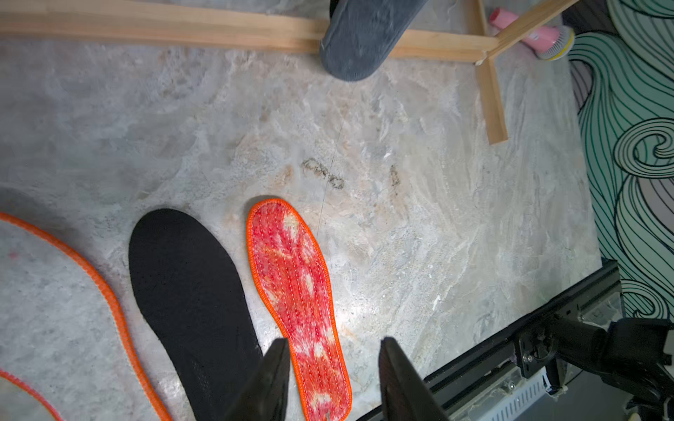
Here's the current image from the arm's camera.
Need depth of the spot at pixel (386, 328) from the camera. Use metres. around 0.298 metres
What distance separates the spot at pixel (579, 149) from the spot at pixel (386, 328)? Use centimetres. around 58.6 centimetres
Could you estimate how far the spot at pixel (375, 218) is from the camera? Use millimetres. around 301 millimetres
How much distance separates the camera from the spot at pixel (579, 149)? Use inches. around 20.3 inches
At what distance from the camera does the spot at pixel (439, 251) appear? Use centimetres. around 34.1 centimetres
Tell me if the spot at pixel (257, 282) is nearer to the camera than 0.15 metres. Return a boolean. false
